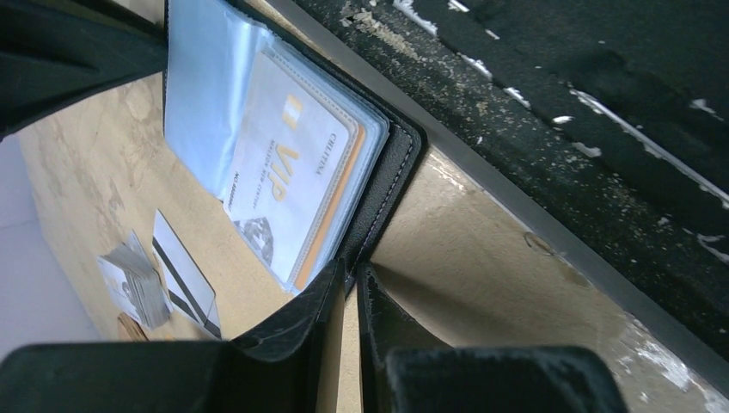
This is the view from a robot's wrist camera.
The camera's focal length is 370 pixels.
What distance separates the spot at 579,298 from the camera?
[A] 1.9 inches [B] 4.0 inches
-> [B]
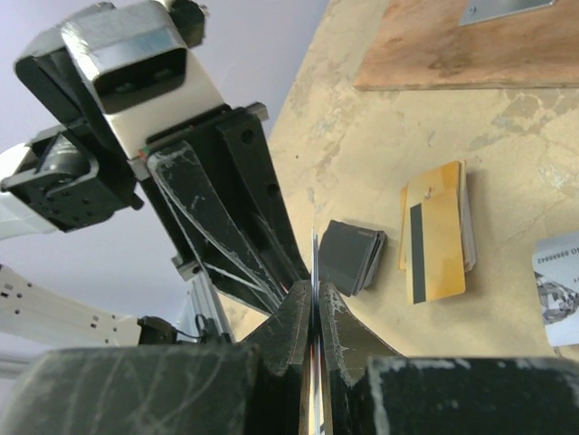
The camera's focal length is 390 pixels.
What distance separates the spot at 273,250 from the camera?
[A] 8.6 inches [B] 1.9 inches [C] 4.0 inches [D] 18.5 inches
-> [A]
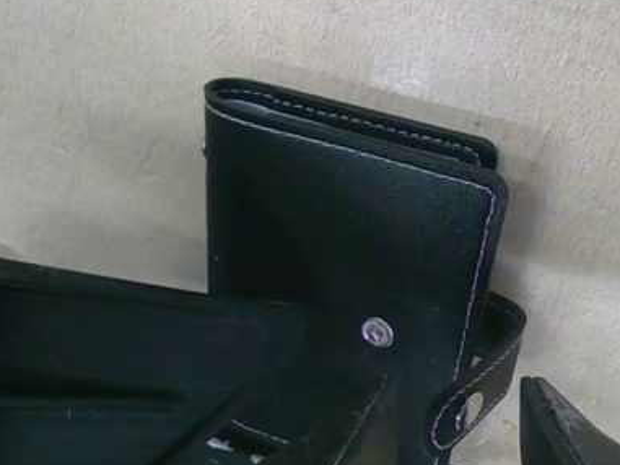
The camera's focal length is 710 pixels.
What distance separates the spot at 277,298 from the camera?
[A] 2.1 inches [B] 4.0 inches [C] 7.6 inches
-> [C]
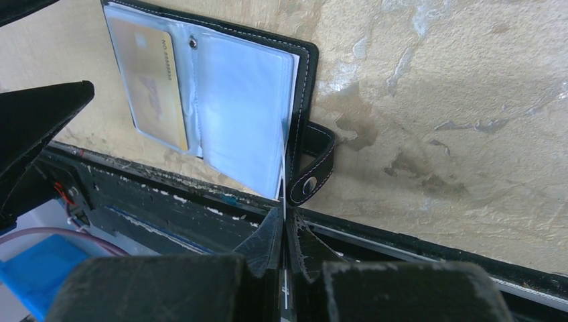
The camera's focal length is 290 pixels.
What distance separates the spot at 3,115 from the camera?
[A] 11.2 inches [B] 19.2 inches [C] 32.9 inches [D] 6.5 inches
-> [D]
